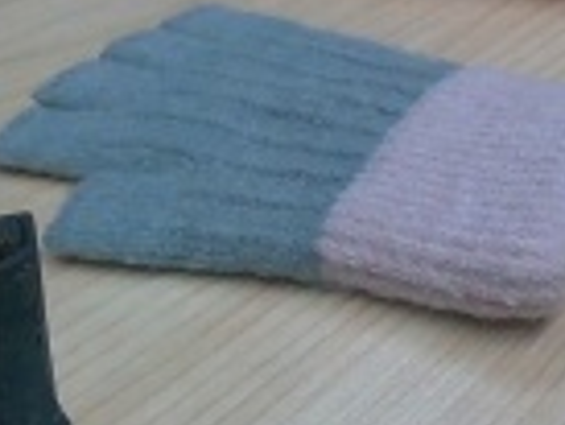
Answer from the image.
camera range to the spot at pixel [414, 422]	161 millimeters
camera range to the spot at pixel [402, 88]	234 millimeters
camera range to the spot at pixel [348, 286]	191 millimeters
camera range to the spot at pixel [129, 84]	255 millimeters
